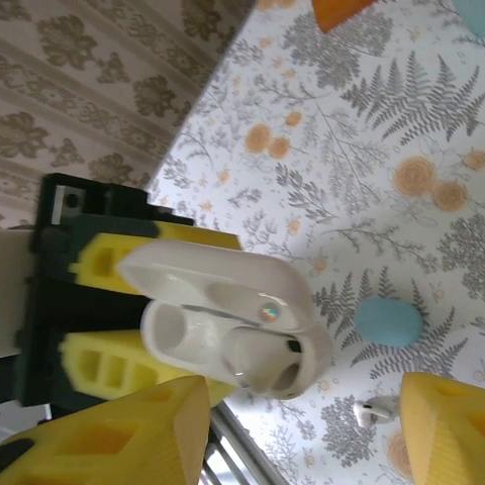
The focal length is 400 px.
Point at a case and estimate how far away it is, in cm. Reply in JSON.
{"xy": [231, 328], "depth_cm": 11.4}
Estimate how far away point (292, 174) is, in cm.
46.7
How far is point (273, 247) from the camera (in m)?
0.46
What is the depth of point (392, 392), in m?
0.36
